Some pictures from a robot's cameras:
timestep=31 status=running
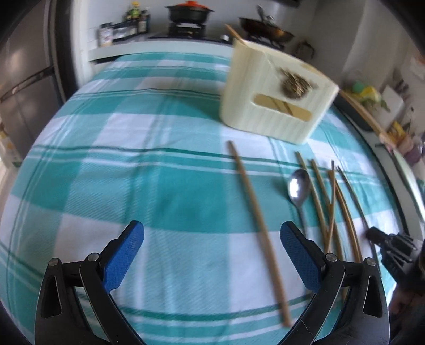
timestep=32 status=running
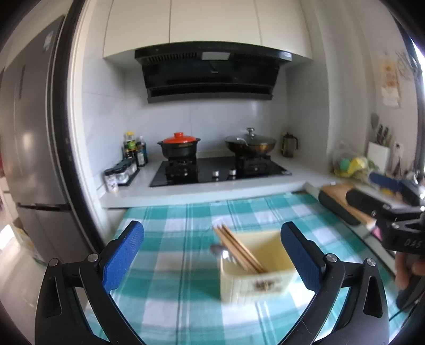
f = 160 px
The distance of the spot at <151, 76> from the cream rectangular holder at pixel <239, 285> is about one hundred eight centimetres.
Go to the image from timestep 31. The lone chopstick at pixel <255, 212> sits sixteen centimetres from the camera.
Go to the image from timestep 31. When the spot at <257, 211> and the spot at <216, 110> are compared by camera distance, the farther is the spot at <216, 110>.
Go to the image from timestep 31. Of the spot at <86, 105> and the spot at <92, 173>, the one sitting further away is the spot at <86, 105>.
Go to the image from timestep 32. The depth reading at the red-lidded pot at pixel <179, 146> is eighty-five centimetres.
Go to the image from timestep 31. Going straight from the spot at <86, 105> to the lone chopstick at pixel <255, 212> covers thirty-four centimetres.
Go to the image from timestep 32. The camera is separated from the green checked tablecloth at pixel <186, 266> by forty centimetres.
